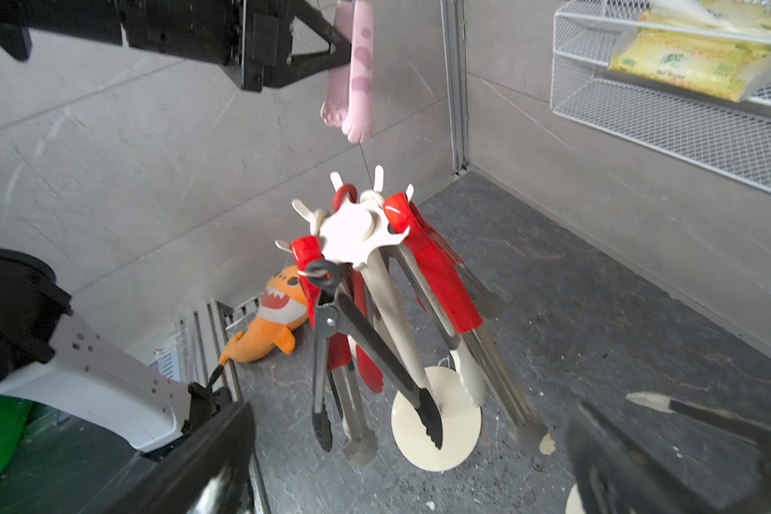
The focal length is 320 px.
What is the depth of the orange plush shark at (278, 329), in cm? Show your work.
True span ≈ 8.3 cm
Edges: (256, 314), (295, 340)
Span in the image = √((295 − 256)² + (340 − 314)²) = 47 px
Distance = focal length × true span / span in the image = 320 × 8.3 / 47 = 56.5 cm
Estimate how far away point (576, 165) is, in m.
0.637
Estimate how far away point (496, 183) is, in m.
0.834
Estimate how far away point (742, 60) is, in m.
0.282
